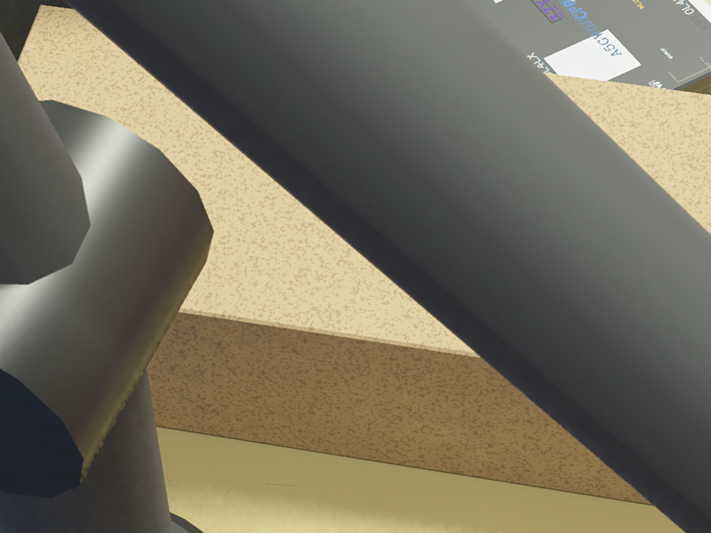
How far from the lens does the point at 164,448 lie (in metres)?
0.537

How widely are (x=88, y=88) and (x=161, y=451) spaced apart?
11.1 centimetres

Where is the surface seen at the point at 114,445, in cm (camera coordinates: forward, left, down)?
(37.3, 5.0, 3.7)

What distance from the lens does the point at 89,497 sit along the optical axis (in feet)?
1.252

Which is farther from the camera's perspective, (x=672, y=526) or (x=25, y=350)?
(x=672, y=526)

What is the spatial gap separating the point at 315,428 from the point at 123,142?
0.636 ft

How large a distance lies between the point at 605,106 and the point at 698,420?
0.840 ft

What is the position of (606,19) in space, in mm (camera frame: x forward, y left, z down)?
(610, -85, -84)

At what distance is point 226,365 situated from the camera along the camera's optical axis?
508 mm

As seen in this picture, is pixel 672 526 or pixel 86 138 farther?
pixel 672 526

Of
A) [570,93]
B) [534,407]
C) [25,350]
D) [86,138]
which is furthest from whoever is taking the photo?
[570,93]

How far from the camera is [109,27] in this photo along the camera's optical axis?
258 millimetres

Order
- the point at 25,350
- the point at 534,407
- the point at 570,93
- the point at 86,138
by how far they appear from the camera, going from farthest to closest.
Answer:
the point at 570,93
the point at 534,407
the point at 86,138
the point at 25,350

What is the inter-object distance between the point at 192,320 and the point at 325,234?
4.5cm

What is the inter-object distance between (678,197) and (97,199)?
22.4 centimetres

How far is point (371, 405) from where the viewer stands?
51.1 centimetres

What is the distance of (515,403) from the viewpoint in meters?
0.497

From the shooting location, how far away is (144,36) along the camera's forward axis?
25.6cm

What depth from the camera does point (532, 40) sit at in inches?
23.78

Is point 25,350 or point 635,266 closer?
point 635,266

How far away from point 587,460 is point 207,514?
0.365ft

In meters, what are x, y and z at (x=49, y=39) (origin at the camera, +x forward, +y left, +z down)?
(0.551, 0.094, -0.070)

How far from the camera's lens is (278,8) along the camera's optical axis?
0.825ft
